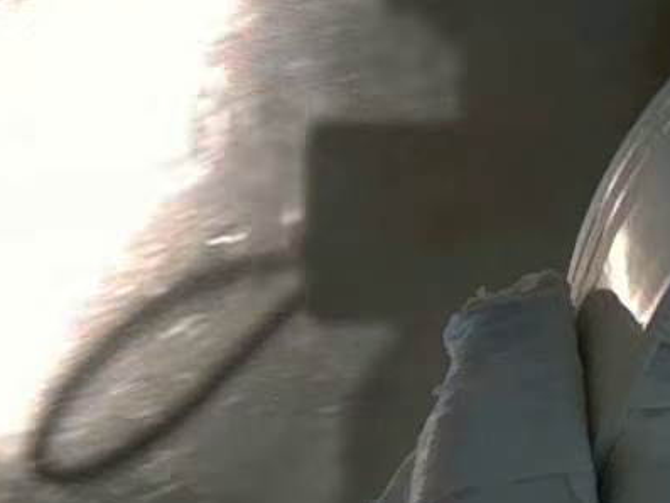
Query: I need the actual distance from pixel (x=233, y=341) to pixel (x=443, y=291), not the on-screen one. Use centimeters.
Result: Looks like 6.6 cm.
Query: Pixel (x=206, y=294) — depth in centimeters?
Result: The camera is 33.2 cm from pixel (x=206, y=294).
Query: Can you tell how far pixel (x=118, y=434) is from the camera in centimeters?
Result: Estimated at 33.1 cm.
